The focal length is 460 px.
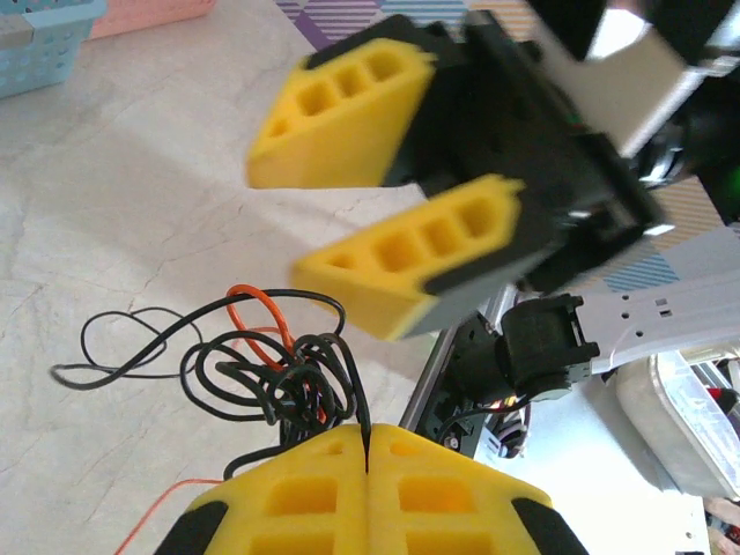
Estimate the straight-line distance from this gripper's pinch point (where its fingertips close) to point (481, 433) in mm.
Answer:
438

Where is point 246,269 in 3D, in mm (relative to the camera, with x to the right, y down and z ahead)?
(-101, -8, 393)

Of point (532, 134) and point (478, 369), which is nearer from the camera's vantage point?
point (532, 134)

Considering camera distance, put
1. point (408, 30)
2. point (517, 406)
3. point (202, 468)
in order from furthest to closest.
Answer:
point (517, 406)
point (202, 468)
point (408, 30)

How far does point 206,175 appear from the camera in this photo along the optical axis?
40.9cm

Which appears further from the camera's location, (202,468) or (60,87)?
(60,87)

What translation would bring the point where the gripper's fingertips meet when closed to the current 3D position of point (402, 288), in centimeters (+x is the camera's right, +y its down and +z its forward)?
(0.9, -3.3, 2.2)

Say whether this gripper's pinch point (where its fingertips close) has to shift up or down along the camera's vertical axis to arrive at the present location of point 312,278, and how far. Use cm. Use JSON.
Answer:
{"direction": "up", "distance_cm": 3.5}

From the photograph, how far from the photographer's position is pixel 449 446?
442 millimetres

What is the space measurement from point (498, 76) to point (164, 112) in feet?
1.183

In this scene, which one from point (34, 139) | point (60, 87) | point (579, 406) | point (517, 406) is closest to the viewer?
point (34, 139)

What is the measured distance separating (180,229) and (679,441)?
753mm

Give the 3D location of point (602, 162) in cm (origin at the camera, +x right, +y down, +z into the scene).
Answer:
(7.0, -3.4, 13.1)

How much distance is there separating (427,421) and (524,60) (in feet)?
1.183

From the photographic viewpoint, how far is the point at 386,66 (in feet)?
0.459

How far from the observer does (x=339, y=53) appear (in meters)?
0.138

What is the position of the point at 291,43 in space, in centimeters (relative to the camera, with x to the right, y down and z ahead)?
(-9.3, -30.8, 58.9)

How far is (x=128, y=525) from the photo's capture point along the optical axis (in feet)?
0.863

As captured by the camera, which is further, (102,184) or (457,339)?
(457,339)

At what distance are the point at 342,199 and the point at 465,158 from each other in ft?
1.175

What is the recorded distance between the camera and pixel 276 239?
42.8cm

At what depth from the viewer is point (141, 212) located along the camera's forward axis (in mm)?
353

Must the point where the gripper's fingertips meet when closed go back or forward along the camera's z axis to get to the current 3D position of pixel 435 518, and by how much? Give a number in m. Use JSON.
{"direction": "back", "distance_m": 0.033}

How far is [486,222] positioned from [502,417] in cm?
46.4

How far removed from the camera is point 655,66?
4.37 inches

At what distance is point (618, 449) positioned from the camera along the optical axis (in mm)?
669
